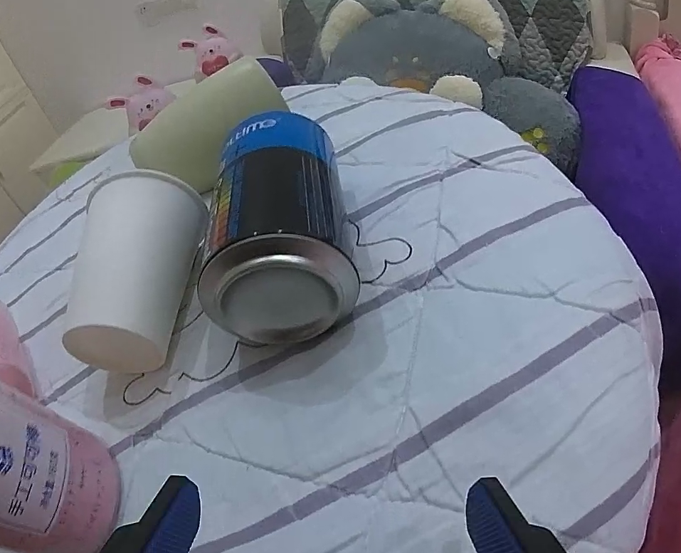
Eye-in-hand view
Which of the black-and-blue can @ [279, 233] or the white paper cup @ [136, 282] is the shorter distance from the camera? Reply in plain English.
Looks like the black-and-blue can.
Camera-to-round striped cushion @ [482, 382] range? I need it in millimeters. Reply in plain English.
It's 158 mm away.
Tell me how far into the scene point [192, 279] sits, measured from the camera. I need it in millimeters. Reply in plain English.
Roughly 236 mm from the viewpoint.
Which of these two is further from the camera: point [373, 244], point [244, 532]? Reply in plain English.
It's point [373, 244].
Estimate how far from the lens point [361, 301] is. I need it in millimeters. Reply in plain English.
The depth is 199 mm.
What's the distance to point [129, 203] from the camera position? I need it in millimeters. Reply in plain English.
It's roughly 198 mm from the lens.
